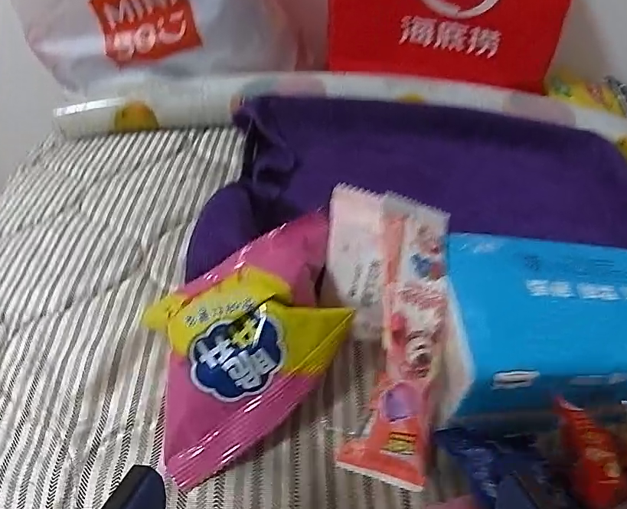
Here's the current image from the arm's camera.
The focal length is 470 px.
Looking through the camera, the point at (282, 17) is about 43 centimeters away.
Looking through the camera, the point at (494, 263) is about 21 centimeters away.
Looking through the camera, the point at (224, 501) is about 17 centimeters away.
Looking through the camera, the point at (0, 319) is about 25 centimeters away.
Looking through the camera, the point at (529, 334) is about 18 centimeters away.
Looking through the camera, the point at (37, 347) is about 23 centimeters away.
